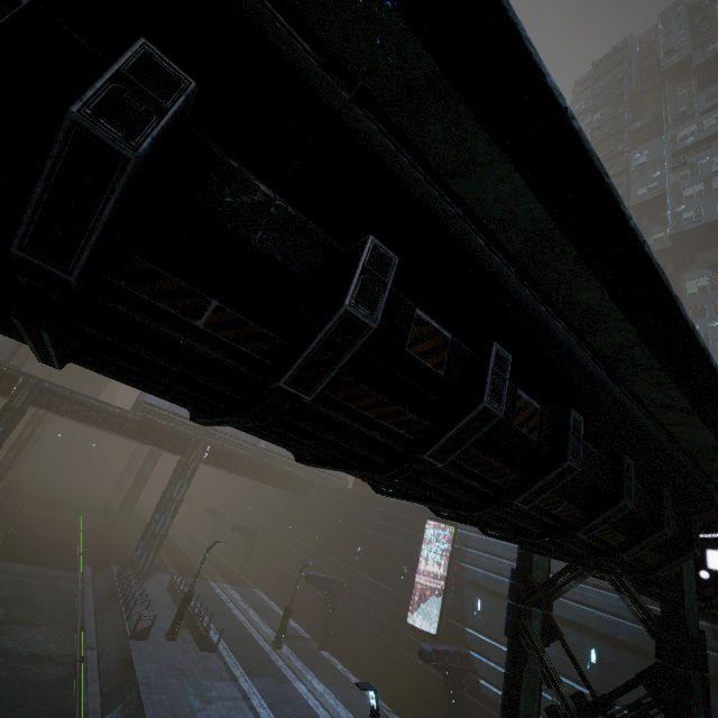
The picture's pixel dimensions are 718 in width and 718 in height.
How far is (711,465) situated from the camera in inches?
232

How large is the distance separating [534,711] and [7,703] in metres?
20.7

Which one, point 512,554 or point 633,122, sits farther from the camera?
point 633,122

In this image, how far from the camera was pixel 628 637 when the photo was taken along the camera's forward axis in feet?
51.6

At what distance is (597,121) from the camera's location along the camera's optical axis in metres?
50.2

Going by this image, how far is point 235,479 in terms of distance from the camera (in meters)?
57.4

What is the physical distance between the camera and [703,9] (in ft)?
159

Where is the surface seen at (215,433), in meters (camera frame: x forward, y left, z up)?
(34.25, 13.65, -7.12)

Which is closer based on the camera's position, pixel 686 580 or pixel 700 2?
pixel 686 580

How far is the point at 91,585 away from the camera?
26844 mm

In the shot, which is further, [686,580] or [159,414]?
[159,414]

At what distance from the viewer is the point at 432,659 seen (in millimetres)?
18484

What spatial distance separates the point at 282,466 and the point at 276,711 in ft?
69.2

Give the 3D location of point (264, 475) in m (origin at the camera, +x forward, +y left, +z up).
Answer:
(37.00, 9.77, -11.97)

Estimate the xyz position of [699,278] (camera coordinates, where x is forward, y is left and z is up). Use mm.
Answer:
(33531, -31802, 7492)

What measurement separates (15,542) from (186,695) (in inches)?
1089

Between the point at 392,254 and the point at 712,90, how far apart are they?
6167cm

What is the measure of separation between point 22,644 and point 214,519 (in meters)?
34.4

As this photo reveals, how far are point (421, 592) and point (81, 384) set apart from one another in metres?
50.1

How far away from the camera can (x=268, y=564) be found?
128 ft

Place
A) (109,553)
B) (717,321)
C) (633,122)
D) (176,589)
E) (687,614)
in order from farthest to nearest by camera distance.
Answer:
(633,122) → (109,553) → (717,321) → (176,589) → (687,614)

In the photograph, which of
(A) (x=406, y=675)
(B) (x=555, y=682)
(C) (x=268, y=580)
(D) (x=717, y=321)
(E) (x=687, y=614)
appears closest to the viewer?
(E) (x=687, y=614)

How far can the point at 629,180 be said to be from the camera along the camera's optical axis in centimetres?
4491
